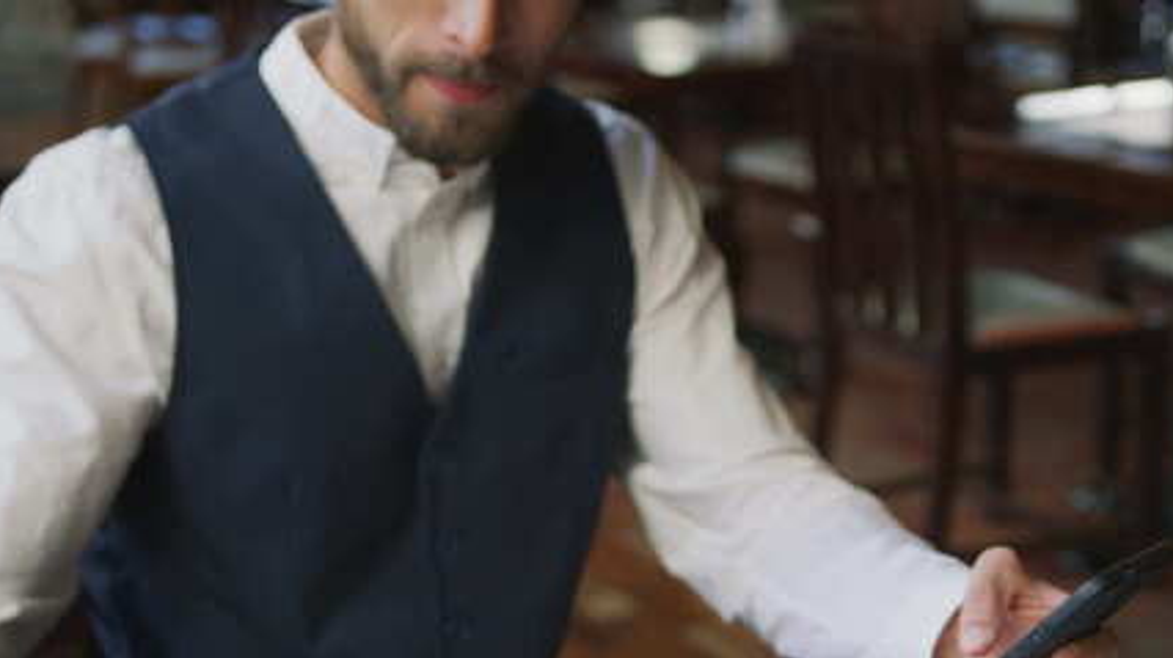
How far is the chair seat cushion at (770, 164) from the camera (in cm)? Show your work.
Edges: (726, 158), (813, 174)
Physical size ~ 22.5 cm
Apparent size = sqrt((813 - 726)**2 + (174 - 158)**2) = 88 px
Focal length ~ 1820 px
Distance from the camera = focal length * physical size / apparent size = 1820 * 22.5 / 88 = 465.3 cm
